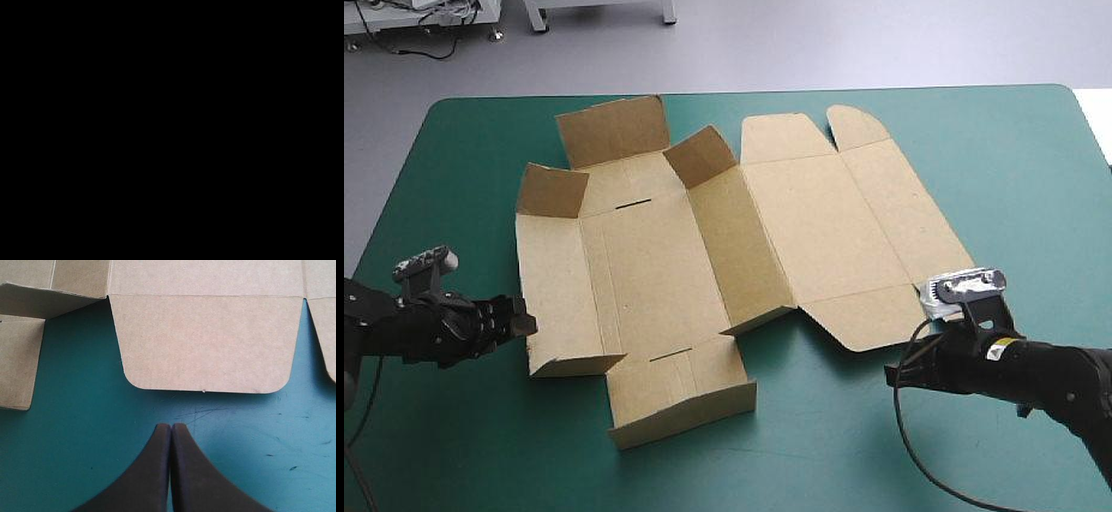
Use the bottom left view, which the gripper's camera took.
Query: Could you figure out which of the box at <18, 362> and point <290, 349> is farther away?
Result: I think the box at <18, 362>.
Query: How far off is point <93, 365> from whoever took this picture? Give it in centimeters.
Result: Around 27 cm.
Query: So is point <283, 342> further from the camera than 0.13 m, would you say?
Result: yes
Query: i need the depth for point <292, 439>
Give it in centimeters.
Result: 21 cm or so.
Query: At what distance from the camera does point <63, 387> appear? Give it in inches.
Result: 11 in or so.
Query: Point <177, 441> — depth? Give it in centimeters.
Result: 10 cm.
